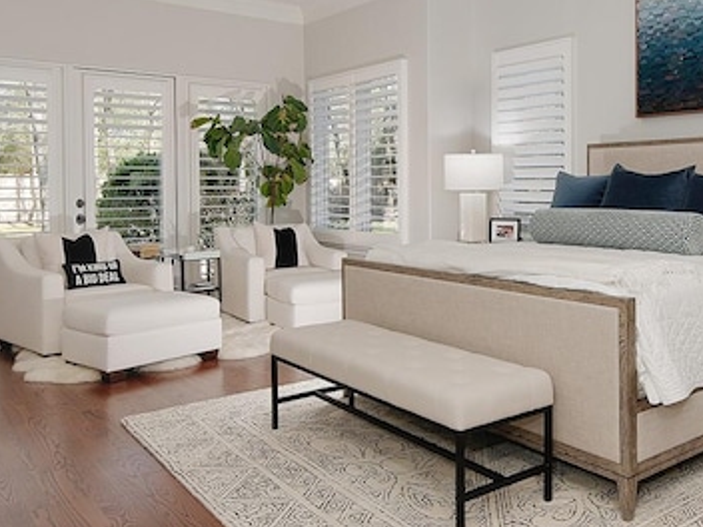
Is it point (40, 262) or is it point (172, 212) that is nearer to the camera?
point (40, 262)

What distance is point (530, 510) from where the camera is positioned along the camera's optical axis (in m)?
2.51

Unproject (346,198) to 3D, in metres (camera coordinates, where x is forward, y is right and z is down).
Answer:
(7.11, -0.03, -0.63)

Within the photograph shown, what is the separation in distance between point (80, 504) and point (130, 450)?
54 centimetres

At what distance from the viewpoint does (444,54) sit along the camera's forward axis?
5.97 meters

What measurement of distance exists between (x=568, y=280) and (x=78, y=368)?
3.24 metres

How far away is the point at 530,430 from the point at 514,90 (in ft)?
11.8

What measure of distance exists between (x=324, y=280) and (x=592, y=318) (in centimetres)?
355

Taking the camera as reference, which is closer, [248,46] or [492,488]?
[492,488]

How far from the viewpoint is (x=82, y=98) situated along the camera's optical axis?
6664 millimetres

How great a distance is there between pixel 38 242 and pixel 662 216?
4366mm

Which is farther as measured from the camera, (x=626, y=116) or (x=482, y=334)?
(x=626, y=116)

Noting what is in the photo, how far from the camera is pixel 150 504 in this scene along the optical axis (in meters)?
2.81

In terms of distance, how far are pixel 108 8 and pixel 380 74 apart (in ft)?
8.04

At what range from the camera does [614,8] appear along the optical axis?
475 centimetres

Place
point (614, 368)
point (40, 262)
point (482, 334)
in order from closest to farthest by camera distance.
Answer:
point (614, 368) < point (482, 334) < point (40, 262)

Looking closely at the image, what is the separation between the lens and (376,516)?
8.35 feet

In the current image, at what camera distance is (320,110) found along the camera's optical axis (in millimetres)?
7424

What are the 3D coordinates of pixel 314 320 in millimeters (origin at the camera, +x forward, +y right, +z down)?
(5783, -267, 434)

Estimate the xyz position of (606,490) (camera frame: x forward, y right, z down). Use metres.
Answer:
(2.61, 0.93, 0.83)

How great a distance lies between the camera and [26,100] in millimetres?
6463

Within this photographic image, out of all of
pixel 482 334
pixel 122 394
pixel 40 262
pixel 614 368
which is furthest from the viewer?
pixel 40 262

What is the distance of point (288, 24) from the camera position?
7.56m
